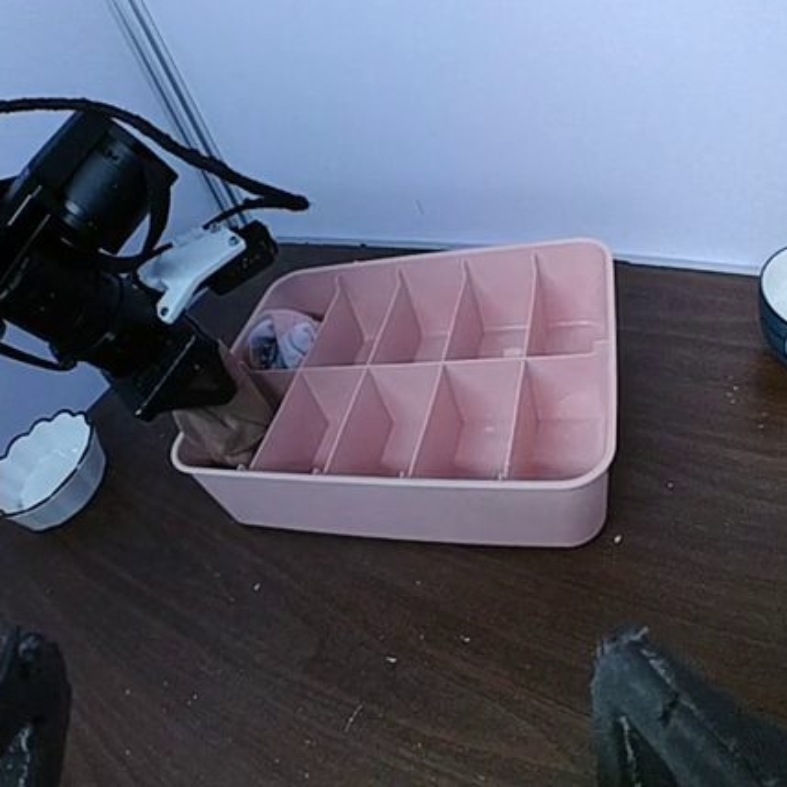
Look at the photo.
what's the side-to-side gap from the fingers to the pink compartmented tray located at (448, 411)
Use a full sentence.
Measured left/right from the fingertips, the pink compartmented tray sits 3.6in to the right.
How much farther forward along the tool axis is the pink compartmented tray than the fingertips? Use a full sentence.
Moving straight along its axis, the tool tip reaches the level of the pink compartmented tray after 12.4in.
